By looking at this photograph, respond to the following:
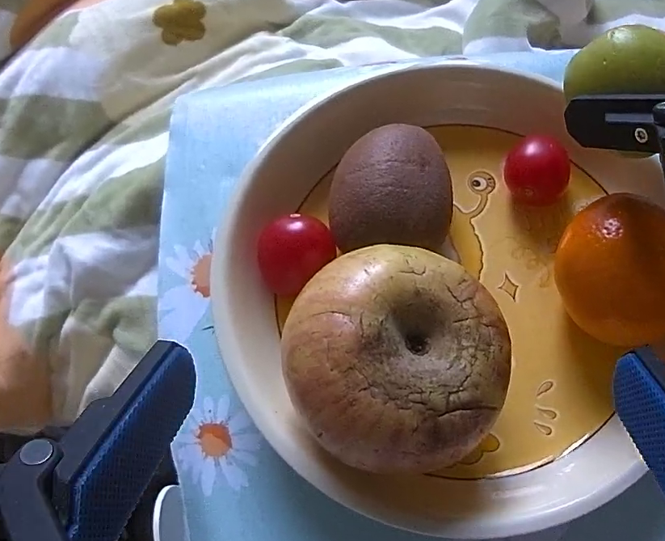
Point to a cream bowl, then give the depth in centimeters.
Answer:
(248, 203), 19.6 centimeters

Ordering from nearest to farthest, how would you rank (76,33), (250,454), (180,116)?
(250,454) → (180,116) → (76,33)

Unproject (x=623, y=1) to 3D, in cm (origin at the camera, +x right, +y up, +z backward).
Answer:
(40.5, 37.6, -54.2)

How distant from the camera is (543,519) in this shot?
13.6 centimetres

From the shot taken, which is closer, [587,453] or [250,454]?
[587,453]

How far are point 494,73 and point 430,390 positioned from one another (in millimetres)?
157

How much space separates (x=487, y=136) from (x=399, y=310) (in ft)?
0.425

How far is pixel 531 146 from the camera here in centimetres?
19.9

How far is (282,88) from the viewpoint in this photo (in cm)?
27.0

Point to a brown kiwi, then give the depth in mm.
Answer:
(389, 187), 182 mm

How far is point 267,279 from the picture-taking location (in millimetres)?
191

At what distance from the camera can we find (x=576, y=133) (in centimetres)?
15.6

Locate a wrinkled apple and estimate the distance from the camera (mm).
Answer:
(393, 357), 132 mm

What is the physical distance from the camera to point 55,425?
461mm

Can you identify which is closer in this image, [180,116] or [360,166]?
[360,166]

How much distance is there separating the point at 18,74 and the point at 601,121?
60.9 centimetres

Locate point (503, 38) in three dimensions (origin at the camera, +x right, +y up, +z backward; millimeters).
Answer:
(157, 216, -410)

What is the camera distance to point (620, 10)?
1.732 feet

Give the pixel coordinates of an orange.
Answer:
(624, 268)

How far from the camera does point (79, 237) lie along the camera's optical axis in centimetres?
42.0

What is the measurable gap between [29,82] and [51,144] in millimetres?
85
